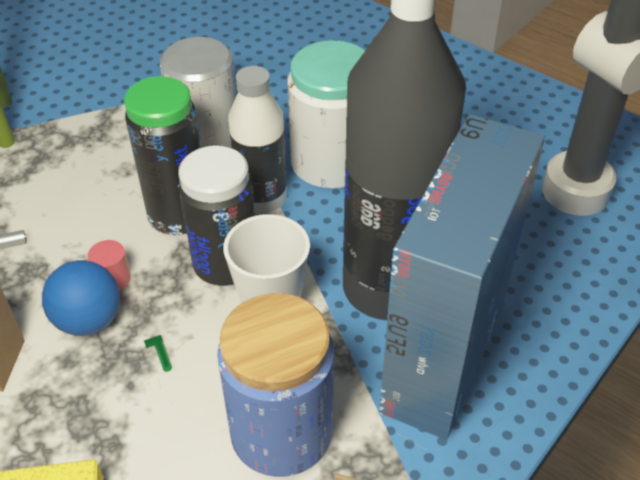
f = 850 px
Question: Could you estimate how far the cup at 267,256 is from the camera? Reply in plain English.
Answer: It's about 766 mm away.

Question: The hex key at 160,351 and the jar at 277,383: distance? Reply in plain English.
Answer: About 203 mm.

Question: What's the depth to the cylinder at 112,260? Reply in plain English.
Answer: Approximately 770 mm.

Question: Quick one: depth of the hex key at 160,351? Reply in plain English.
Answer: Roughly 737 mm from the viewpoint.

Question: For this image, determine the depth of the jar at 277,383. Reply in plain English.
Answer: Roughly 567 mm from the viewpoint.

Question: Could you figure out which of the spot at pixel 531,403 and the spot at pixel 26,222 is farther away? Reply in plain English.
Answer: The spot at pixel 26,222 is the more distant one.

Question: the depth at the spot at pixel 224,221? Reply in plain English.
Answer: About 725 mm from the camera.

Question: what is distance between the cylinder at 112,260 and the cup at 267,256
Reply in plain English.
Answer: Somewhere around 141 mm.

